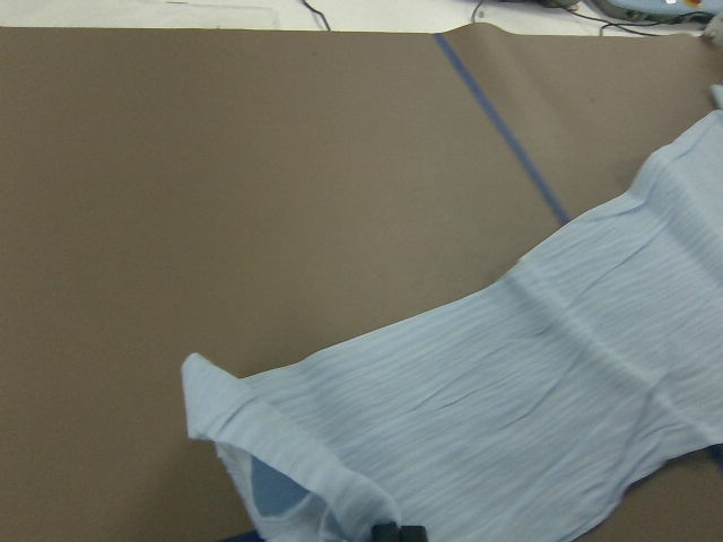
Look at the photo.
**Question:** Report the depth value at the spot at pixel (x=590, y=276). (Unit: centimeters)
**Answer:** Around 37.2 cm

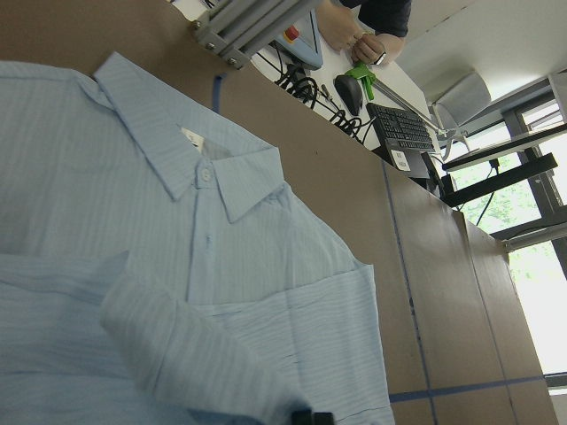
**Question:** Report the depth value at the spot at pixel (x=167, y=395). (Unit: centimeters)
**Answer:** Around 18.5 cm

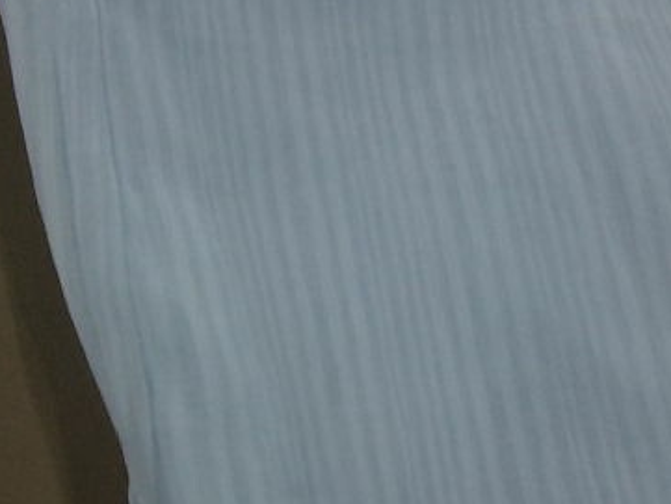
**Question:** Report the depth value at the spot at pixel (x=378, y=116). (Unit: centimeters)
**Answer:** Around 19.5 cm

